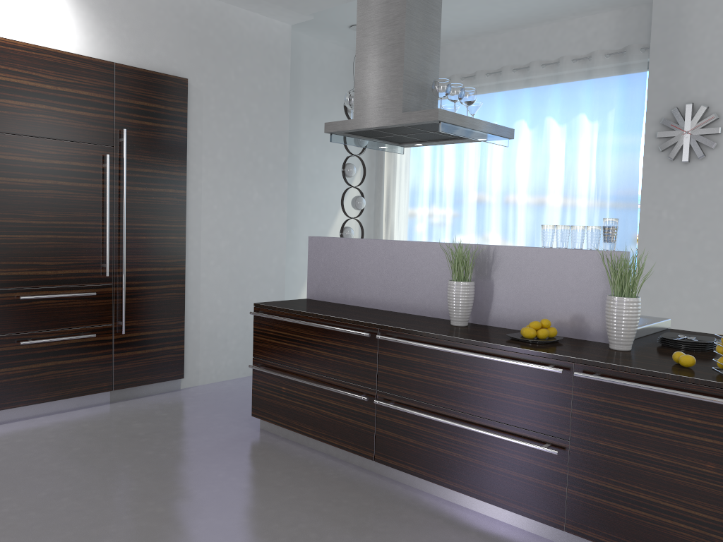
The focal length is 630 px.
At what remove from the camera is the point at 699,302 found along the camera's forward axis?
5365 mm

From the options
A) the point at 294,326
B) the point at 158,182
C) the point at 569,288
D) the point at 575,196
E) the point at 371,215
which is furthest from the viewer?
the point at 371,215

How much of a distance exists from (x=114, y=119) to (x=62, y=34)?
633 millimetres

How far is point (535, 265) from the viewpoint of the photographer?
129 inches

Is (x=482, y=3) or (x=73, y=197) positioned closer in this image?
(x=73, y=197)

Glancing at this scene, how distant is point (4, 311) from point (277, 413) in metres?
1.90

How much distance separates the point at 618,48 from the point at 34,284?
5389 mm

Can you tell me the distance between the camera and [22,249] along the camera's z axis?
413cm

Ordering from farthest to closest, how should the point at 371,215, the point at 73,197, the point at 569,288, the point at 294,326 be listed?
the point at 371,215
the point at 73,197
the point at 294,326
the point at 569,288

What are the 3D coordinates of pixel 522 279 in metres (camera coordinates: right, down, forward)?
(0.85, 0.05, 3.33)

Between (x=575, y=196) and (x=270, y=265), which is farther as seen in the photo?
(x=575, y=196)

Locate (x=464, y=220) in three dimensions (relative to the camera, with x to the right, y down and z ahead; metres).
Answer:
(1.17, -0.57, 7.06)

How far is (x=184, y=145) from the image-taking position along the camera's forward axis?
4950 mm

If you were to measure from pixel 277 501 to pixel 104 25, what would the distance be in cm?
351

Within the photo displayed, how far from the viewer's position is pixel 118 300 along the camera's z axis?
4637mm

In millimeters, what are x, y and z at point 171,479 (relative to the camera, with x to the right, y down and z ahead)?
(-1015, 1113, 3340)

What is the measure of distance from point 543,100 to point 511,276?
11.9ft

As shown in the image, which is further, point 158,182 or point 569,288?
point 158,182

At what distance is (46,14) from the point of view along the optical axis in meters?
4.19

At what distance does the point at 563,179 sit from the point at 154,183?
152 inches

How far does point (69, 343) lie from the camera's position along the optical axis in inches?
173

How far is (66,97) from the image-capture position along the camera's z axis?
4.27m

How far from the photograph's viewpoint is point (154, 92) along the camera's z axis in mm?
4736
